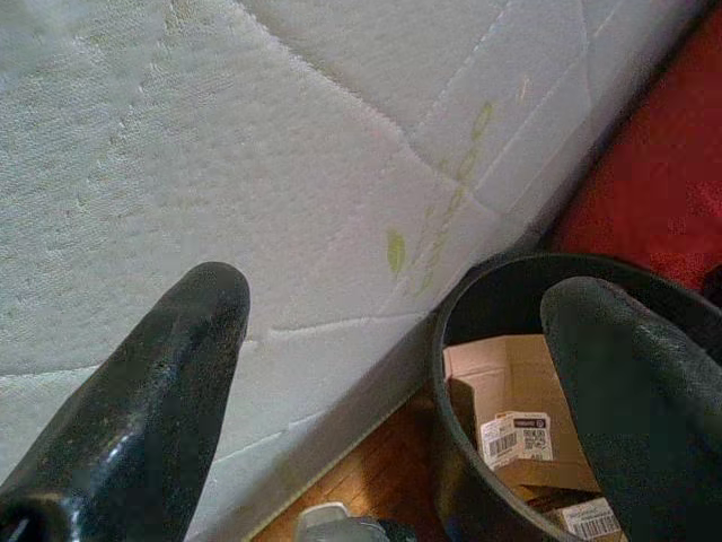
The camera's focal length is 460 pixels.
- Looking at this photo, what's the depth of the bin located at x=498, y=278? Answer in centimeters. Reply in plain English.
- The bin located at x=498, y=278 sits about 47.0 cm away.
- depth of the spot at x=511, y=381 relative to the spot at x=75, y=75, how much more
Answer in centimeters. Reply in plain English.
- Roughly 41.3 cm farther from the camera.
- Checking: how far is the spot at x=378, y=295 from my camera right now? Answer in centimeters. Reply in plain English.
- The spot at x=378, y=295 sits about 29.8 cm away.
